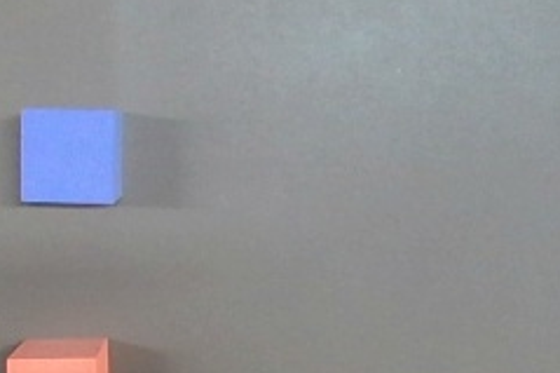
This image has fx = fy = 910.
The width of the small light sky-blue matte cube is 6.4 centimeters.
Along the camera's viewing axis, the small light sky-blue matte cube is 58.3 centimeters out.
